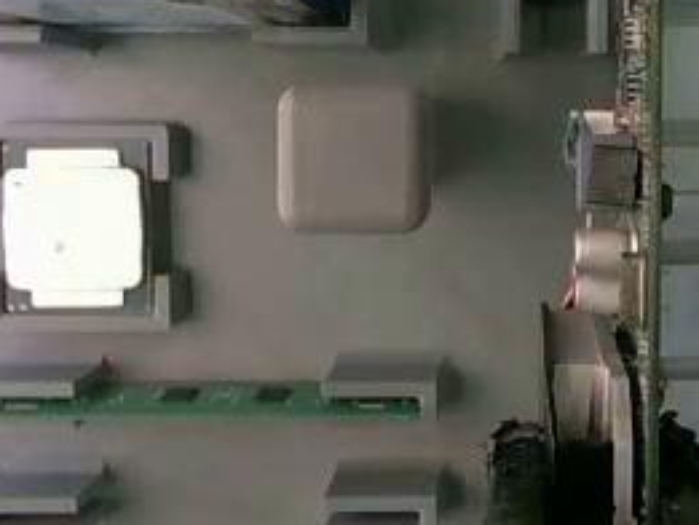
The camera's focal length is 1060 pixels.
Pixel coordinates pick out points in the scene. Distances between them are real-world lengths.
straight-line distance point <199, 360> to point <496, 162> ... 12 centimeters
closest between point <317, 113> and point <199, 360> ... point <317, 113>
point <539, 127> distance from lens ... 34 centimeters
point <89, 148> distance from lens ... 35 centimeters
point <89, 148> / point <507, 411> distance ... 16 centimeters
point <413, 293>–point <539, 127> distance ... 7 centimeters
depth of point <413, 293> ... 35 centimeters
